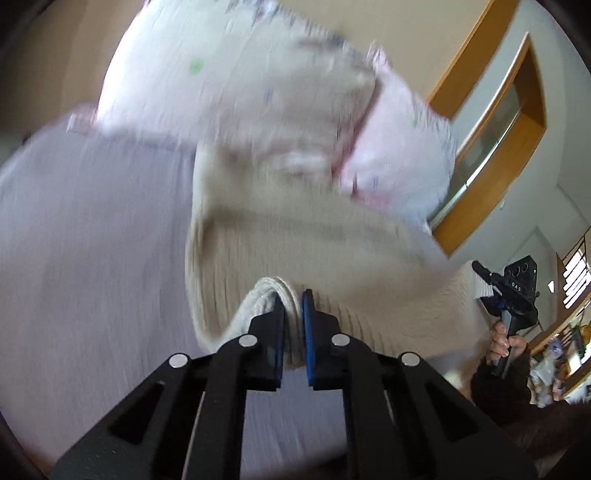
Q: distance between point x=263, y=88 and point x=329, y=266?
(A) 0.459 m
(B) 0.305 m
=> (B)
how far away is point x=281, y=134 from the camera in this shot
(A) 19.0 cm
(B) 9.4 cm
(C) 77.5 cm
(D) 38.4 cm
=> (D)
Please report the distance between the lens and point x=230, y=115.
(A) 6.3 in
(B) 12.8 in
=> (B)
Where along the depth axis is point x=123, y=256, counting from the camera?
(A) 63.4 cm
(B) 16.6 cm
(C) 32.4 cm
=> (B)
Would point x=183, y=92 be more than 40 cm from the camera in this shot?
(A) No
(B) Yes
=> (A)
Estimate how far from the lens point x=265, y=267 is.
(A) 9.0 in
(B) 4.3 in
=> (A)
